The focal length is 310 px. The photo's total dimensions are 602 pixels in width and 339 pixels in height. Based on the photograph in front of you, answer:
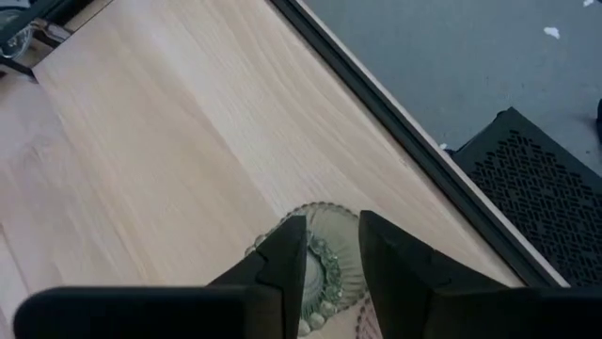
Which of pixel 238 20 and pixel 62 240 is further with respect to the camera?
pixel 62 240

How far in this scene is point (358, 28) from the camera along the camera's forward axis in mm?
1263

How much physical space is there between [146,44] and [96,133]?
0.275 feet

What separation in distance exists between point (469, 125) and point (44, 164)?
3.921 ft

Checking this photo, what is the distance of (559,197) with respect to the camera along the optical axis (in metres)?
0.54

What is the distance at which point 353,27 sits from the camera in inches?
49.95

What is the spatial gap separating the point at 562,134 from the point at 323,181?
1218mm

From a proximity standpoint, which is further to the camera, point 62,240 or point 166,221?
point 62,240

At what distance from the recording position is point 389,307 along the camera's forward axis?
78mm

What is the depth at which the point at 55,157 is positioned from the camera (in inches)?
17.09

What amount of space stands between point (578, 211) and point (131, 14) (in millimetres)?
717

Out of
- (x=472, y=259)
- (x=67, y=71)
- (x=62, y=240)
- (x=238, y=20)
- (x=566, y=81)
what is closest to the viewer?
(x=472, y=259)

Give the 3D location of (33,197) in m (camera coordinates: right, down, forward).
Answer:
(-0.381, 0.036, 0.429)

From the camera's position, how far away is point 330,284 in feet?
0.63

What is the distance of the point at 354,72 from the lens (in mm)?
352

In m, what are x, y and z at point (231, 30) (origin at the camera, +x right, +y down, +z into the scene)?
(-0.056, -0.111, 0.241)

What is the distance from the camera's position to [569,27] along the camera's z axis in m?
1.11
